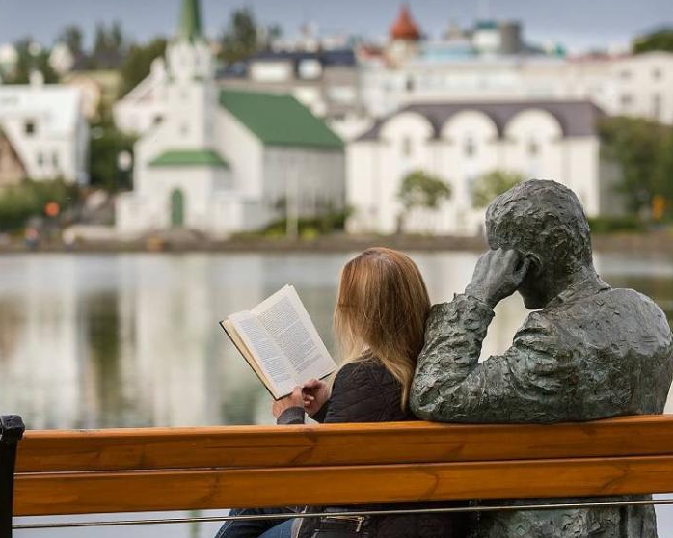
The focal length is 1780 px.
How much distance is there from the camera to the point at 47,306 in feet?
127

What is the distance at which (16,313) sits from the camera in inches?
1410

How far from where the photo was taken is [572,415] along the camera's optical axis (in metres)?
4.56

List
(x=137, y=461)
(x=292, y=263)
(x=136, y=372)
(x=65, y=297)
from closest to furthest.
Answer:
(x=137, y=461) < (x=136, y=372) < (x=65, y=297) < (x=292, y=263)

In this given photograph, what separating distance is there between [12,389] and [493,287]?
15831 millimetres

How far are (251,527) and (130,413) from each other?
12.0 m

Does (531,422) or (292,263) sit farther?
(292,263)

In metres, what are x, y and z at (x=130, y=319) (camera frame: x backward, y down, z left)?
(-33.46, 0.95, 3.85)

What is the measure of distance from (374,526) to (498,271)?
73 cm

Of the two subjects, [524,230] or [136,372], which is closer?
[524,230]

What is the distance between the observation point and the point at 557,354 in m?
4.46

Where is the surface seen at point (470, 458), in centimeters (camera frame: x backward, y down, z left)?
(-454, 48, -34)

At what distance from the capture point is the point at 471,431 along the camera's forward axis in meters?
4.49

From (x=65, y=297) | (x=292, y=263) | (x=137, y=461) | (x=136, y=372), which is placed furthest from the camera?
(x=292, y=263)

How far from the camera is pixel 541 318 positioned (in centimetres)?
451

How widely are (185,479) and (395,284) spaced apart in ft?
2.57

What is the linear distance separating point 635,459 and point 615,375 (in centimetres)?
28

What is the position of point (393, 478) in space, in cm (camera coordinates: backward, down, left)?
(-450, 53, -14)

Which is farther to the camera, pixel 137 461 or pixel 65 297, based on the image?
pixel 65 297

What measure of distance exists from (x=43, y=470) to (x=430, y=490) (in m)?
0.98

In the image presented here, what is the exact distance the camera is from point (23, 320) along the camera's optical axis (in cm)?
3351

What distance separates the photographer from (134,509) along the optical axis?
433 cm

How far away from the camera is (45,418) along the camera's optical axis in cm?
1651
